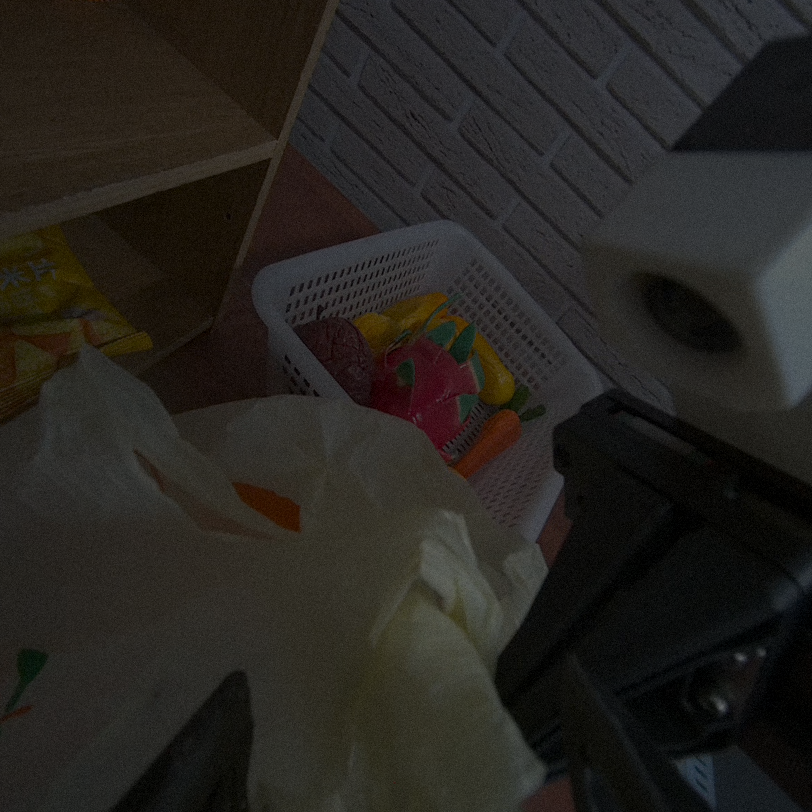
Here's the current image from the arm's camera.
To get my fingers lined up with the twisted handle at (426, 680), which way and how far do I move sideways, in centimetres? 0.4 cm to the right
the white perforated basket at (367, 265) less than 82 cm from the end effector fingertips yes
